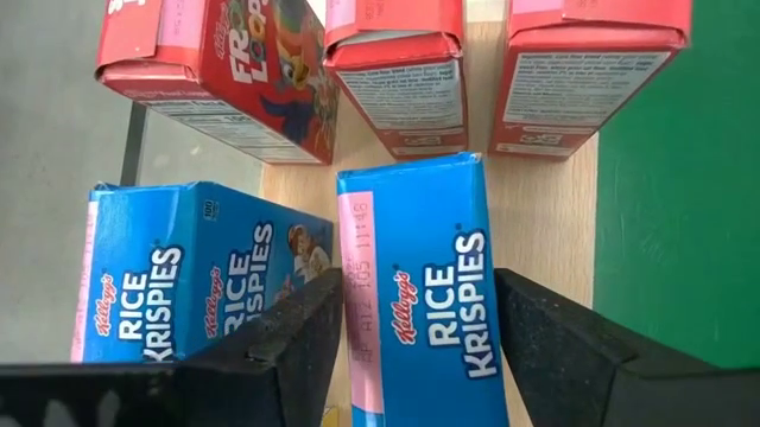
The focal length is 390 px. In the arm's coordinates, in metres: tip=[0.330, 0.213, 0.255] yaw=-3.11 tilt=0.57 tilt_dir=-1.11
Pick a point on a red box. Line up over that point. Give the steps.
Red box: pixel (215, 59)
Going straight down, the gripper lands at: (418, 284)
Offset right in the image ≈ -0.065 m
Offset up in the image ≈ 0.074 m
Image right, in the arm's axes = (cos(yaw), sin(yaw)) = (cos(-3.11), sin(-3.11)) = (-1.000, -0.032)
Image up, in the arm's axes = (-sin(yaw), cos(yaw)) = (0.032, -1.000)
Move = offset right · image right + offset up · image up = -0.065 · (-1.000, -0.032) + 0.074 · (0.032, -1.000) = (0.067, -0.072) m
Target = tip + move = (0.330, 0.213) + (0.067, -0.072) = (0.397, 0.141) m
Length of the move = √(0.067² + (-0.072)²) = 0.098 m
Lined up before moving (within 0.02 m)? 0.098 ≥ 0.02, so no
